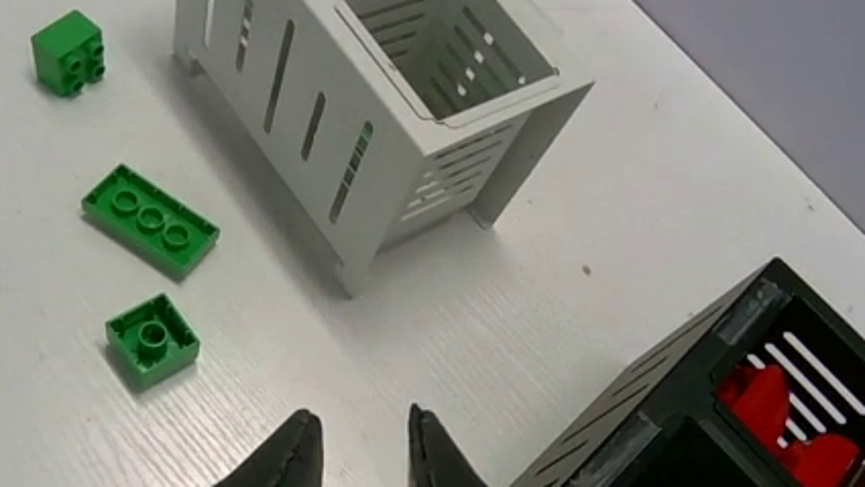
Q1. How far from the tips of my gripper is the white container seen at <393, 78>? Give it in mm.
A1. Estimated at 225 millimeters.

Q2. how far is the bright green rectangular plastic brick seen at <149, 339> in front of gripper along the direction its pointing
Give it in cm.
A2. 16.2 centimeters from the fingertips.

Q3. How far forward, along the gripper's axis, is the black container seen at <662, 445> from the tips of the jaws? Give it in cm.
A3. 7.6 centimeters from the fingertips.

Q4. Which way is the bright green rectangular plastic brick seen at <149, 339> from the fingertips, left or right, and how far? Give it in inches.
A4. Looks like 4.5 inches to the left.

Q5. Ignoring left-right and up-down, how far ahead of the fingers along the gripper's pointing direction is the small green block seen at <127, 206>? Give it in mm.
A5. Looks like 234 millimeters.

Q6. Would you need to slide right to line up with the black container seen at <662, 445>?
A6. yep

